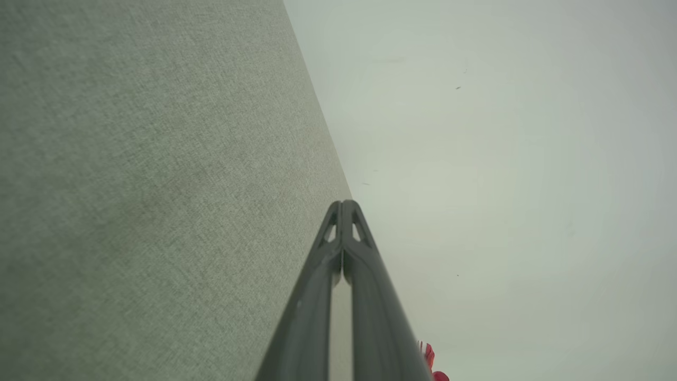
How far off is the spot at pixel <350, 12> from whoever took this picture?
about 0.477 m
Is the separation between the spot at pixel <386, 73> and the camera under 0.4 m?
no
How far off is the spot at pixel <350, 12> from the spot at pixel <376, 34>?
about 0.063 m
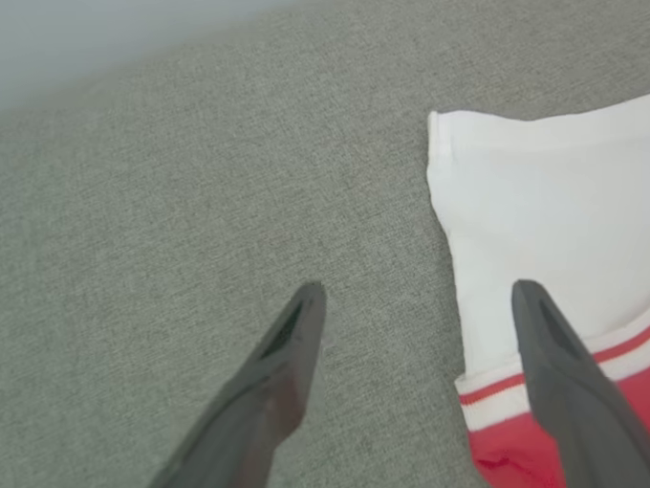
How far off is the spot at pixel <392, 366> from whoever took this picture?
about 0.164 m
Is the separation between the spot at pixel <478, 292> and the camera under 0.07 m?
no
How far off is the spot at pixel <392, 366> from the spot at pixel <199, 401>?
about 0.072 m
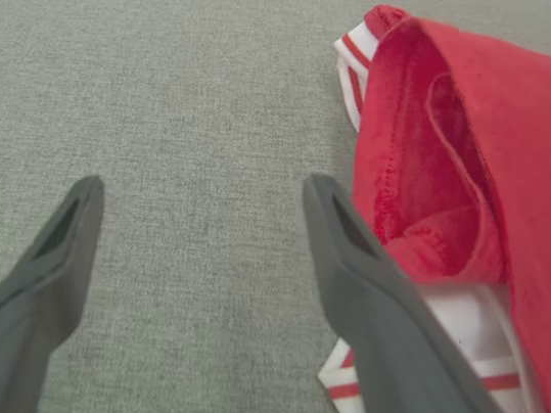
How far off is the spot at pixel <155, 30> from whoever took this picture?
about 0.260 m
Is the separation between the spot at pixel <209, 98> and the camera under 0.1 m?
no
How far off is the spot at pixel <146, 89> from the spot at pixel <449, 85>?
about 0.128 m
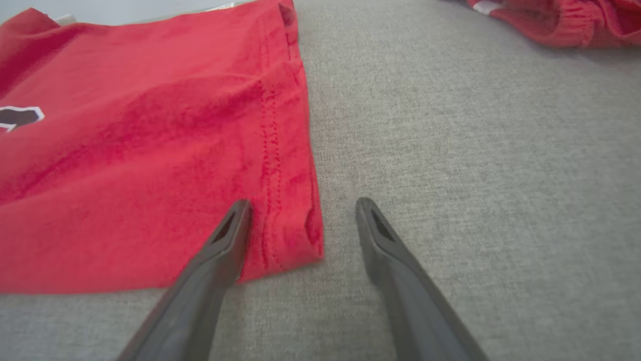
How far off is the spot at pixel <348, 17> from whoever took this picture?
about 0.214 m
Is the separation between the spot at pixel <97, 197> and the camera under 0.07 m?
no
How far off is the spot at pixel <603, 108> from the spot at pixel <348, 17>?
about 0.170 m
